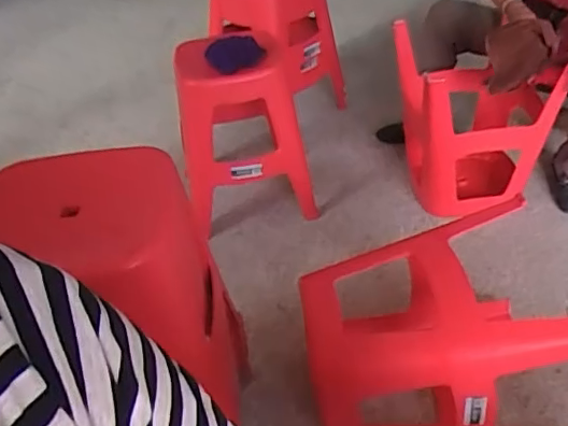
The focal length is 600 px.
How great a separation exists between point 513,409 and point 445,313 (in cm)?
23.9

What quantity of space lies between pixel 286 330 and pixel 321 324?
41.1 cm

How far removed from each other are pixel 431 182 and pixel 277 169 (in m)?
0.490

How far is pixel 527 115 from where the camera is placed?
182.1cm

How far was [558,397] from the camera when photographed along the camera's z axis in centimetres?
126.0

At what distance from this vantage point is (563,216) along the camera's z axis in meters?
1.680

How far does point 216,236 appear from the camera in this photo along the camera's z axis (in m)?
1.767

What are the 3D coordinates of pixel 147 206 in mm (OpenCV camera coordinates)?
(-221, -11, 975)

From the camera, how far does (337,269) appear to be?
46.19 inches

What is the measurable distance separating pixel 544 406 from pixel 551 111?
67.0 cm

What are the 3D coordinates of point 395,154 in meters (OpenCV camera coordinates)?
(0.382, -0.201, 2.062)

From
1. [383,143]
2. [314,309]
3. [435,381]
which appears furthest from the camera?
[383,143]

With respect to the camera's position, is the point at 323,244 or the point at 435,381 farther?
the point at 323,244

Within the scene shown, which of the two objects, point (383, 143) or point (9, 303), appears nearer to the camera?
point (9, 303)

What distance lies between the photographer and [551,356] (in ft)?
3.173

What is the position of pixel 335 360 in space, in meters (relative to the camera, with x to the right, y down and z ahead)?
(0.090, 0.259, 1.052)

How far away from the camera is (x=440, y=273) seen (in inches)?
48.25

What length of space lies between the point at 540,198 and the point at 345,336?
962 mm

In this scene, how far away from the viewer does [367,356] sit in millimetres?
1028

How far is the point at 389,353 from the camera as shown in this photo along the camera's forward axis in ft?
3.344

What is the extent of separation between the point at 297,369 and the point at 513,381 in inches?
18.27

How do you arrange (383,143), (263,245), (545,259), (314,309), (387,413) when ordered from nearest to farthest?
(314,309) < (387,413) < (545,259) < (263,245) < (383,143)

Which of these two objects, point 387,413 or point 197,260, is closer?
point 197,260
